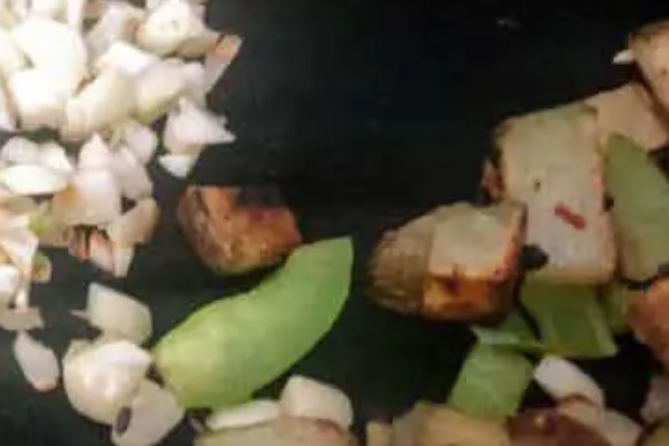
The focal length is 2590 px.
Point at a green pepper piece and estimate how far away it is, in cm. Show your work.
Pixel: (257, 328)
Opposite edges: (172, 391), (354, 258)
Span in pixels = √((354 − 172)² + (391 − 258)²) = 225 px
True span ≈ 2.9 cm
Distance = focal length × true span ÷ span in pixels = 2590 × 2.9 ÷ 225 = 33.4 cm
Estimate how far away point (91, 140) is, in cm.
35.6
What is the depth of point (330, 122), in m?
0.36
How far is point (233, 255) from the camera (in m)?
0.34
